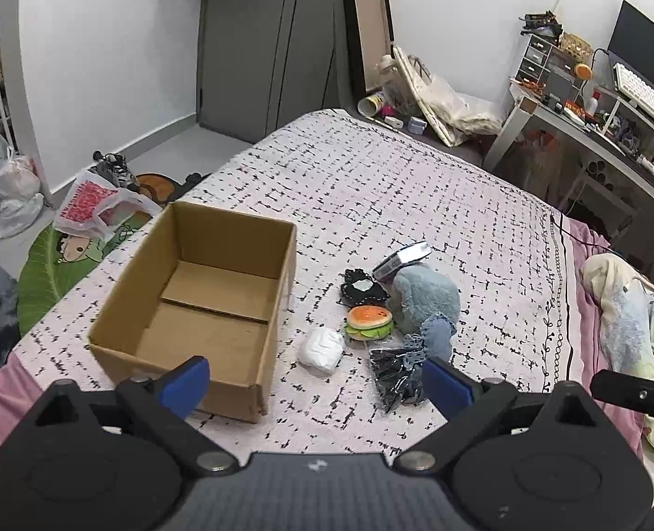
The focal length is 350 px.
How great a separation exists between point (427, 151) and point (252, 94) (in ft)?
3.391

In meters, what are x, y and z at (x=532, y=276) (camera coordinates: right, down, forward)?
(0.345, 0.016, 0.508)

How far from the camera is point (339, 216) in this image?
1.756 ft

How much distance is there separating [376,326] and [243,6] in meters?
1.505

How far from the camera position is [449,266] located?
493 mm

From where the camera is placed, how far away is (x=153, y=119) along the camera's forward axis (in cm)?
136.6

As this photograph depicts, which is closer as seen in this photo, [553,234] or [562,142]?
[553,234]

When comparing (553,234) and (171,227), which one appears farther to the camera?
(553,234)

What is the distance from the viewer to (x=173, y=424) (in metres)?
0.068

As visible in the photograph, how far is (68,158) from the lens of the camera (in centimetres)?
102.1

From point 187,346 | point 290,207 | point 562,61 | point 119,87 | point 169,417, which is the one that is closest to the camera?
point 169,417

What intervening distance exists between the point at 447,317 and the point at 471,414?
0.294 meters

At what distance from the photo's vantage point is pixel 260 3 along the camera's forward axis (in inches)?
44.78

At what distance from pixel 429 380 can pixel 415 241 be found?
418 mm

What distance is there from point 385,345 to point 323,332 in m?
0.075

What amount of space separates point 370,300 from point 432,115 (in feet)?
2.366

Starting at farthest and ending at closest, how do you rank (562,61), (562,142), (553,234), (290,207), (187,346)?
1. (562,142)
2. (562,61)
3. (553,234)
4. (290,207)
5. (187,346)

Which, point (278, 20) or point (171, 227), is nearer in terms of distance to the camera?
point (171, 227)

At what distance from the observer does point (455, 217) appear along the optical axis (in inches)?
23.49

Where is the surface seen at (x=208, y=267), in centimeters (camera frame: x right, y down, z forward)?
(-15.0, 0.2, 42.2)

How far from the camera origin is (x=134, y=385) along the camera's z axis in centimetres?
8.3

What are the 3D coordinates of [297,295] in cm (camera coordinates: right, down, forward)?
(-3.6, 3.7, 42.7)

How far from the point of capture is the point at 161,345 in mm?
335
